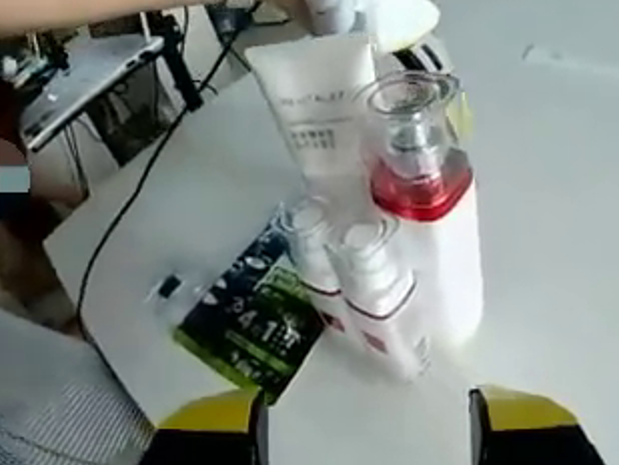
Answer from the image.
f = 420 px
From where this photo was taken, how far away is the surface at (513, 145)?
a) 16.3 centimeters
b) 34.9 centimeters
c) 3.5 centimeters
d) 7.6 centimeters
Answer: b
What's the camera's distance to the surface at (245, 309)?
a) 60.7 centimeters
b) 31.5 centimeters
Answer: b
Give me the range from the camera to the surface at (547, 95).
a) 38.7 centimeters
b) 72.8 centimeters
Answer: a
Determine whether the tube at pixel (317, 115) is located at a distance greater than 24 centimeters from the camera.
a) Yes
b) No
Answer: b
Range to the clustered bottles at pixel (423, 249)?
a) 8.2 centimeters
b) 17.5 centimeters
c) 37.4 centimeters
Answer: b
If I'm looking through this camera, how far away is the surface at (121, 233)?
a) 46.2 centimeters
b) 30.9 centimeters
Answer: a
Could you check if the surface at (483, 101) is closer to the camera than 20 centimeters?
a) Yes
b) No
Answer: b
